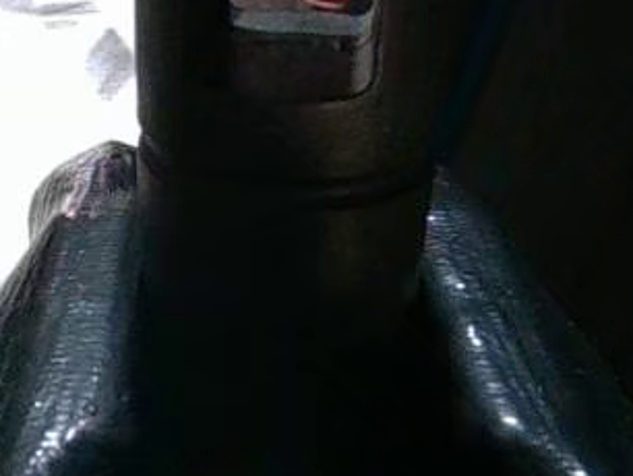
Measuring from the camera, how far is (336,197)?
60 millimetres

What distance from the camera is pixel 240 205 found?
0.059 metres

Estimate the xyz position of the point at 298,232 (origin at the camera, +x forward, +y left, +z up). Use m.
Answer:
(0.060, 0.001, 0.000)

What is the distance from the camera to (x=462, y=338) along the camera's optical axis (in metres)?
0.064

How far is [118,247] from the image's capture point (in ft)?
0.221

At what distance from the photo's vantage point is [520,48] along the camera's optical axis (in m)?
0.524

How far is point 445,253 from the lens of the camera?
7.1 cm

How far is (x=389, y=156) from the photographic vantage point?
61 mm

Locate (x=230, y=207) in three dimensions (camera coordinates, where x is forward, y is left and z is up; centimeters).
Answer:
(5.9, 0.6, 0.2)

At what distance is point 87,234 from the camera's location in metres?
0.068

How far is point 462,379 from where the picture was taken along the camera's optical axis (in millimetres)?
62
